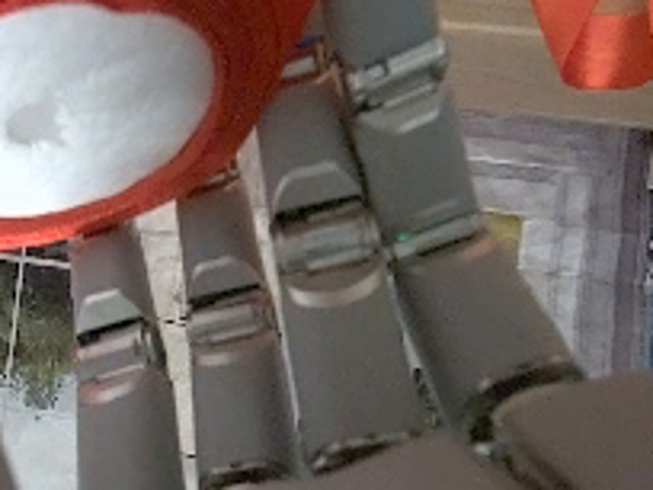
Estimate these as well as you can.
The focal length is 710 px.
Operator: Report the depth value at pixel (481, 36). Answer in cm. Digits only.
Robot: 54.0
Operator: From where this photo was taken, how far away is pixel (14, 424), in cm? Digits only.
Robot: 59.6
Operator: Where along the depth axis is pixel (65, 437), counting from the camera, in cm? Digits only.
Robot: 60.3
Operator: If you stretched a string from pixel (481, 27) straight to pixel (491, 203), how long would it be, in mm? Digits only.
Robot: 198
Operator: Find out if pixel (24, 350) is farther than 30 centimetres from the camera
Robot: yes
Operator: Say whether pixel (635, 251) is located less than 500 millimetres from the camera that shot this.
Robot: no
